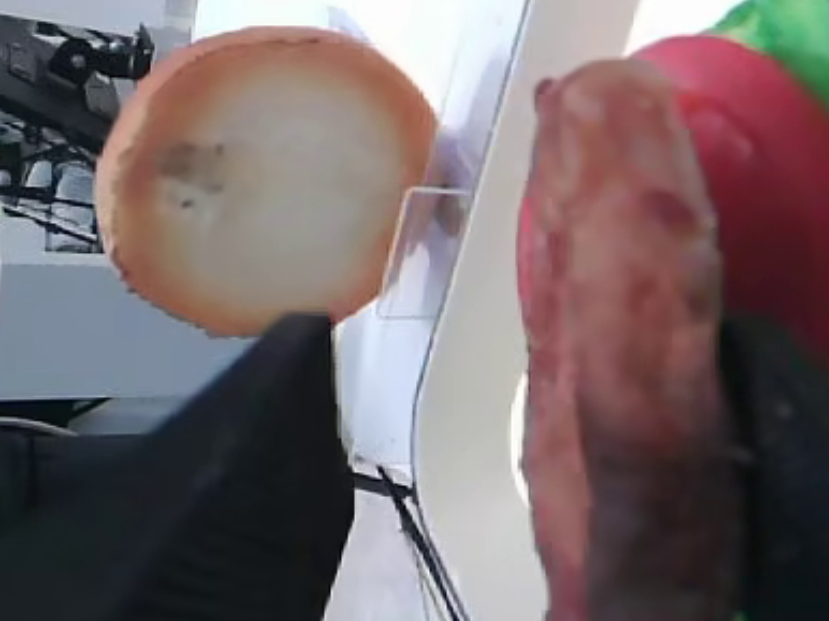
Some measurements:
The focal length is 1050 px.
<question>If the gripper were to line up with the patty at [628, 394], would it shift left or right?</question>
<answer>right</answer>
